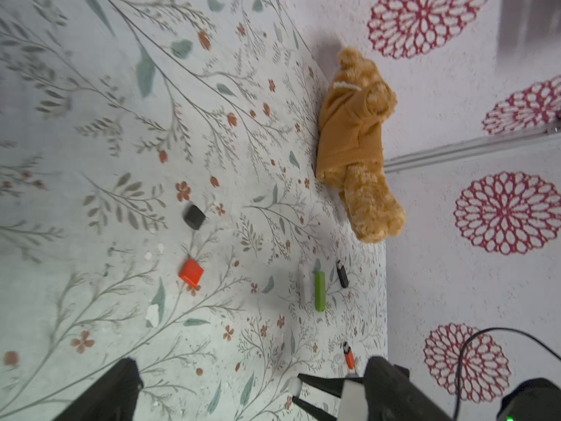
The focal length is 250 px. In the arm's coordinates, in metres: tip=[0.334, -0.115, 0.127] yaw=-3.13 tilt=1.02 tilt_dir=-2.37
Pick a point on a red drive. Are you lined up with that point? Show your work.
Red drive: pixel (345, 345)
Going straight down, the gripper lands at: (118, 323)
Offset right in the image ≈ 0.415 m
Offset up in the image ≈ -0.102 m
Image right, in the arm's axes = (cos(yaw), sin(yaw)) = (cos(-3.13), sin(-3.13)) = (-1.000, -0.012)
Image up, in the arm's axes = (-sin(yaw), cos(yaw)) = (0.012, -1.000)
Move = offset right · image right + offset up · image up = 0.415 · (-1.000, -0.012) + (-0.102) · (0.012, -1.000) = (-0.416, 0.097) m
Target = tip + move = (0.334, -0.115) + (-0.416, 0.097) = (-0.082, -0.018) m
Length of the move = √((-0.416)² + 0.097²) = 0.427 m
Lined up (within 0.02 m)? 0.427 ≥ 0.02, so no
